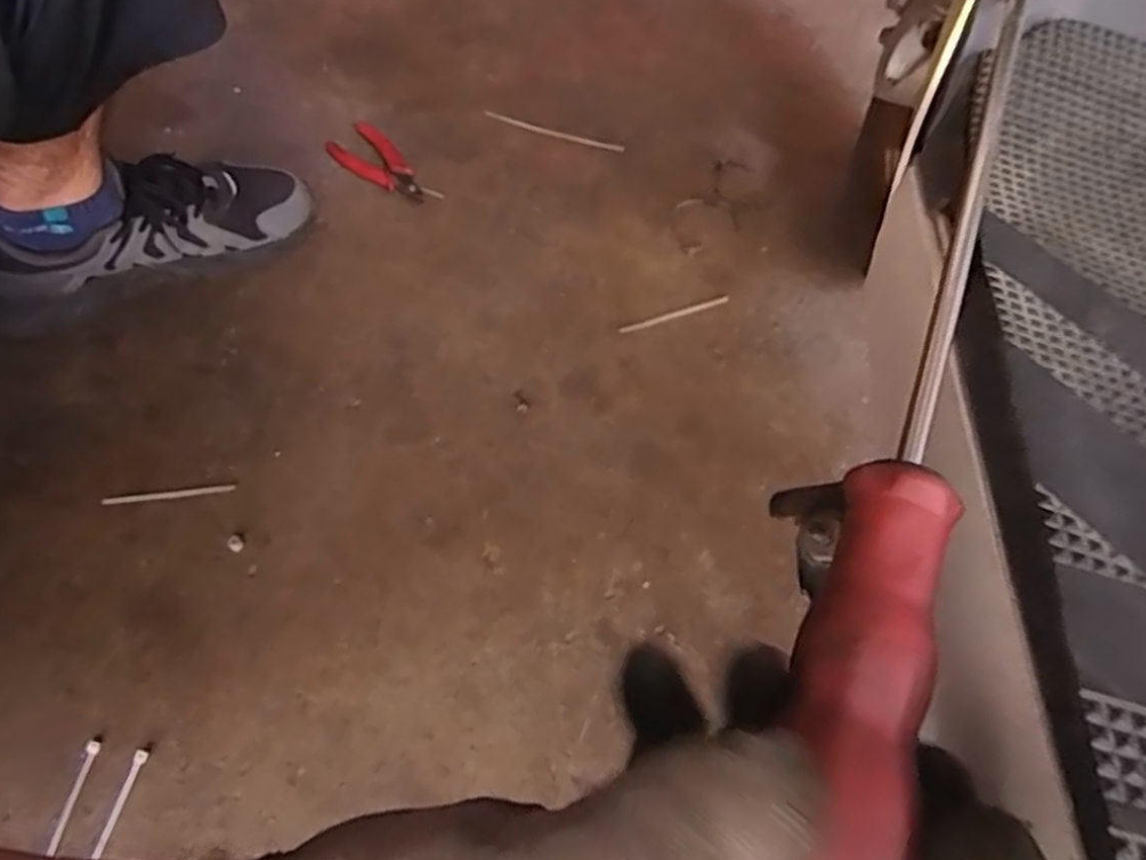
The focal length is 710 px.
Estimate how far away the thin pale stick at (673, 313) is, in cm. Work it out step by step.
Edge pixels: (618, 333), (728, 298)
Physical size ≈ 10.1 cm
Apparent size = sqrt((728 - 618)^2 + (333 - 298)^2) = 115 px
Depth = focal length * physical size / apparent size = 710 * 10.1 / 115 = 62.4 cm
